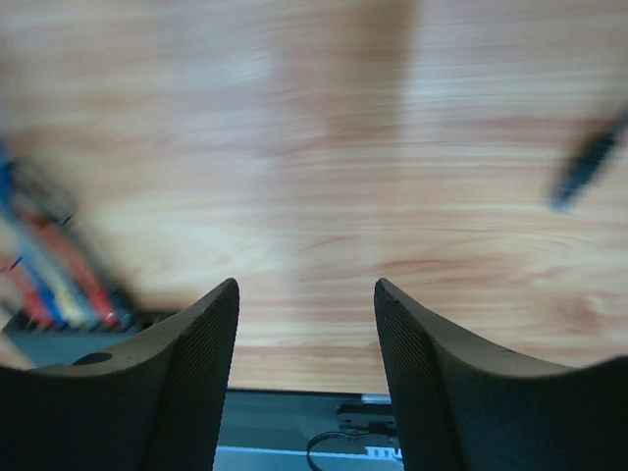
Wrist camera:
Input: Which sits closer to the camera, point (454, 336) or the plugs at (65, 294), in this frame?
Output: Point (454, 336).
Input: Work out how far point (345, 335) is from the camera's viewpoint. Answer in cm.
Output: 30.0 centimetres.
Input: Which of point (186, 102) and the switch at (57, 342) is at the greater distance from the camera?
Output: The switch at (57, 342).
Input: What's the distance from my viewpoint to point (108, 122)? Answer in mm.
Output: 209 millimetres.
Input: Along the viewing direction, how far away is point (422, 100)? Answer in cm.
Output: 18.0 centimetres.
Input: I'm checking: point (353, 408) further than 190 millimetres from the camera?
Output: Yes.
